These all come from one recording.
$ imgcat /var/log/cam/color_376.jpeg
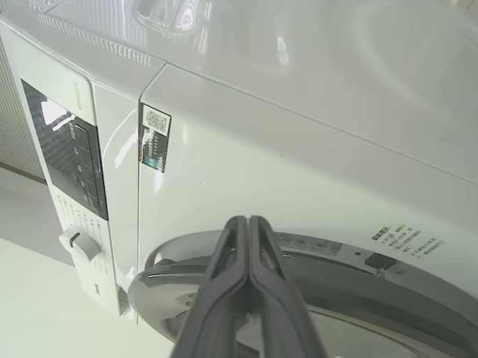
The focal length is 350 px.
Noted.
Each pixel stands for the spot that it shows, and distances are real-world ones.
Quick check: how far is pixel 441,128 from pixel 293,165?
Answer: about 137 mm
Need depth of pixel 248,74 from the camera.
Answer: about 272 mm
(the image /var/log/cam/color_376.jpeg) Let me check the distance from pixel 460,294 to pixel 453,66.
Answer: about 231 mm
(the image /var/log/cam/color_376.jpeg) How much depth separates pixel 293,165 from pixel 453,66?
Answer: about 120 mm
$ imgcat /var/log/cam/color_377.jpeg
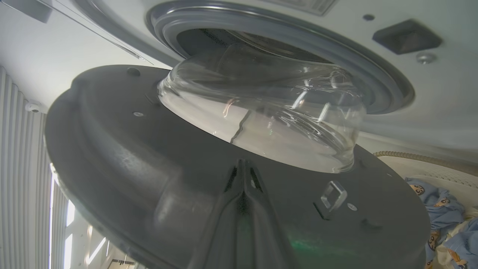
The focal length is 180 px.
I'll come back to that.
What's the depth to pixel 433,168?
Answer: about 332 mm
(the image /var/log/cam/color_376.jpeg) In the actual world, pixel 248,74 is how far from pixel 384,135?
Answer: about 112 mm
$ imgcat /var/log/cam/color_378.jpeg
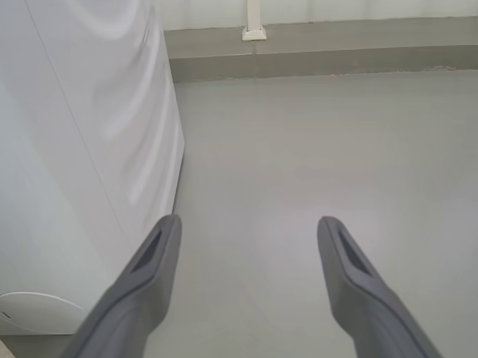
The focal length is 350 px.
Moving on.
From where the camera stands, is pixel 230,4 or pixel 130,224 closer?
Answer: pixel 130,224
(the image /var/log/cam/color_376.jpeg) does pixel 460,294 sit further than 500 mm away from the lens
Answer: no
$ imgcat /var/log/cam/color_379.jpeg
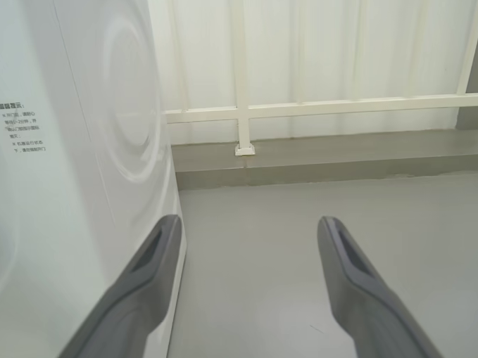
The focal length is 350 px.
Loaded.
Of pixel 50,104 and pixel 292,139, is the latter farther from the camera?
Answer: yes
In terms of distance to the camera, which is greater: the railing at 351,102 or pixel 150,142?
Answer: the railing at 351,102
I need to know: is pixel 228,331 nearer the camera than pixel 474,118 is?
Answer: yes
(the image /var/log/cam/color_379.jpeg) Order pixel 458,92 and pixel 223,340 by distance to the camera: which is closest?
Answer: pixel 223,340
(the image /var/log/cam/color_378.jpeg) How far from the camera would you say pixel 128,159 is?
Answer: about 403 mm
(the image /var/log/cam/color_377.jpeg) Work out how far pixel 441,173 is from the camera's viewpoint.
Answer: about 336 mm
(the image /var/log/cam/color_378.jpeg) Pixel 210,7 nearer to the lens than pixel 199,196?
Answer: no
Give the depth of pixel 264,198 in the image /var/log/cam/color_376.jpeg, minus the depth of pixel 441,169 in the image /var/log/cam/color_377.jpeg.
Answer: -52 mm
